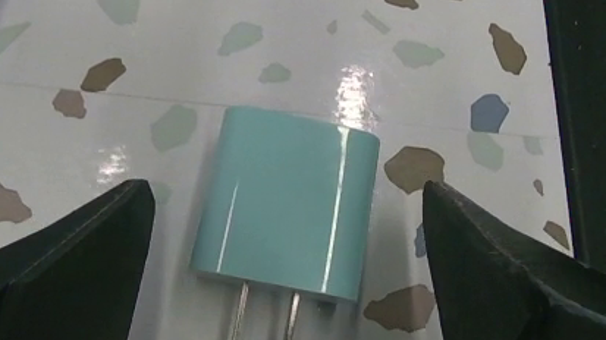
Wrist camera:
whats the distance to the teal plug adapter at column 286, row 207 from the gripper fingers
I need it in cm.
approx. 1.0 centimetres

